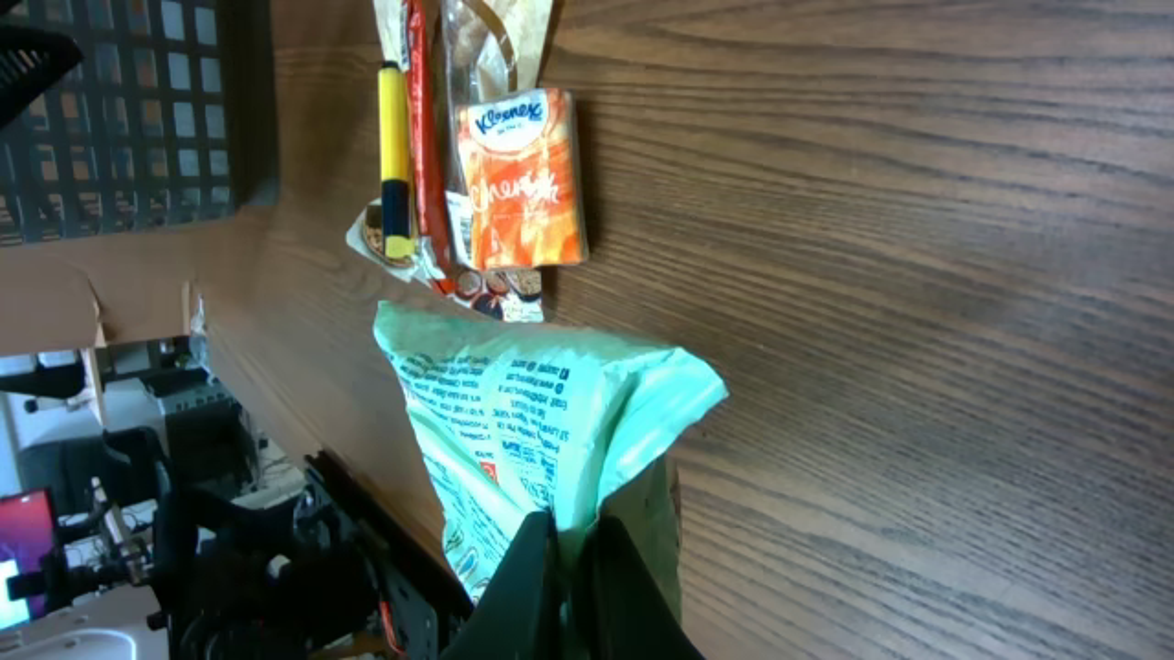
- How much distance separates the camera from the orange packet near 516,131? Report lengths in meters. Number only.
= 0.254
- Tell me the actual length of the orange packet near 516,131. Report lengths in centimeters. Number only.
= 7.3
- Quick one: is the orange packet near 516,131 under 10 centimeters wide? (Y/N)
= Y
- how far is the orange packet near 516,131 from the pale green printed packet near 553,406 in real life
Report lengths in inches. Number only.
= 7.3
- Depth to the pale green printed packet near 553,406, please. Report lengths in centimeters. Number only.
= 9.6
